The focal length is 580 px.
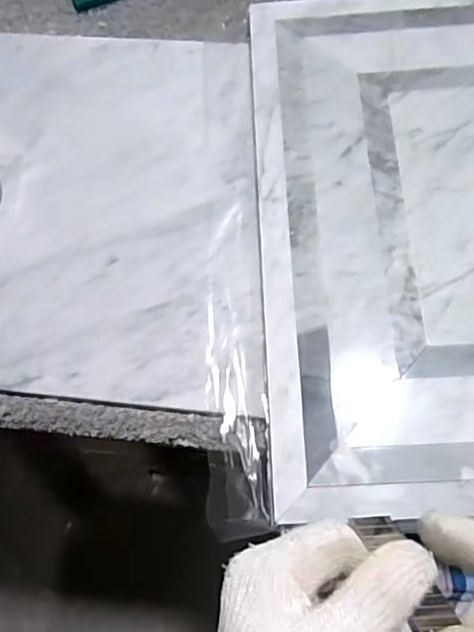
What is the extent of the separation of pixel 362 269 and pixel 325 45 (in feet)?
0.647

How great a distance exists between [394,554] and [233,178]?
28.6 cm

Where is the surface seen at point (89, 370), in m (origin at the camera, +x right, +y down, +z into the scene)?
(-0.097, 0.036, 0.391)

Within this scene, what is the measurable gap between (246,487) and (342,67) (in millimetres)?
319

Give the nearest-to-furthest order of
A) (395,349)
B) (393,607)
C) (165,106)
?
(393,607)
(395,349)
(165,106)

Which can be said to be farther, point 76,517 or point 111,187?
point 76,517

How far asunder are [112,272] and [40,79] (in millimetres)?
200

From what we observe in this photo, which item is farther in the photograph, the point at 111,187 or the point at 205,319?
the point at 111,187

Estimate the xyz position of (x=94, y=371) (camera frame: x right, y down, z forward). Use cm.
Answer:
(-9.4, 3.6, 39.0)

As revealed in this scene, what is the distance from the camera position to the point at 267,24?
1.537ft

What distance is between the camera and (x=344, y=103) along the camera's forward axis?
434mm

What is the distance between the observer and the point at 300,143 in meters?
0.424

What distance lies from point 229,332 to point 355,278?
0.091 m

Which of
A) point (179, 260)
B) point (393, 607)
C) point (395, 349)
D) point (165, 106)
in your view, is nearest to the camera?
point (393, 607)

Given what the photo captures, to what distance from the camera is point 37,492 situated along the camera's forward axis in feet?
3.813

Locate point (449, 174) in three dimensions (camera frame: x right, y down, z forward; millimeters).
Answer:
(150, -100, 406)

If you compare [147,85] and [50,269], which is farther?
[147,85]

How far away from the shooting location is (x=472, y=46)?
17.63 inches

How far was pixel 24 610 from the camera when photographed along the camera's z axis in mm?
1102

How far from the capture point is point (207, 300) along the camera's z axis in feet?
1.301

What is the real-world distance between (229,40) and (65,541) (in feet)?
3.193

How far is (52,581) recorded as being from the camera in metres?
1.112

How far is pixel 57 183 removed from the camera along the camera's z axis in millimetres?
446
